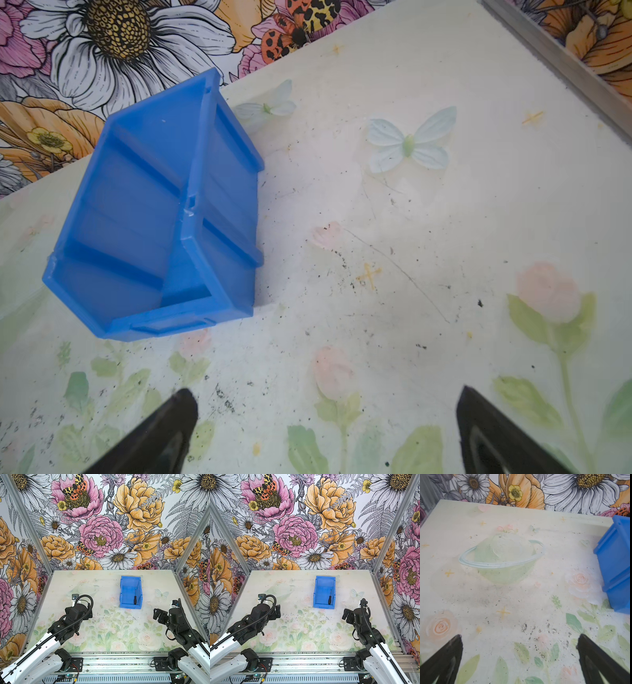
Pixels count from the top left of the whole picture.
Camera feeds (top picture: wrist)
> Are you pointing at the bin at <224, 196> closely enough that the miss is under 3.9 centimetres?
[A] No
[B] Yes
[A]
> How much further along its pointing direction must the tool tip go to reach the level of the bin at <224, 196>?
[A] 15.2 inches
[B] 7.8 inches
[B]
